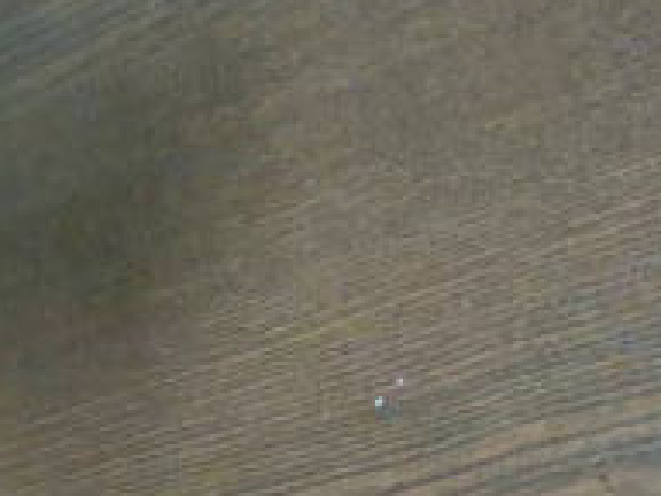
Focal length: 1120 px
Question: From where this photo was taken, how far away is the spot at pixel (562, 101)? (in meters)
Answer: About 0.312 m.

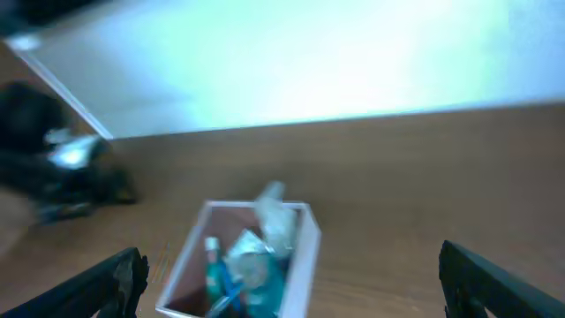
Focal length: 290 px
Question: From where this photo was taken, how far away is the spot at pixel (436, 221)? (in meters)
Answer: About 0.458 m.

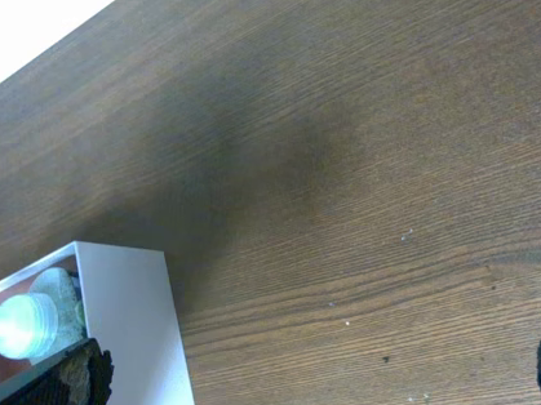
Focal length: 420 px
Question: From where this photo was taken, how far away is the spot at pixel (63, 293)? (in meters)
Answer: About 0.310 m.

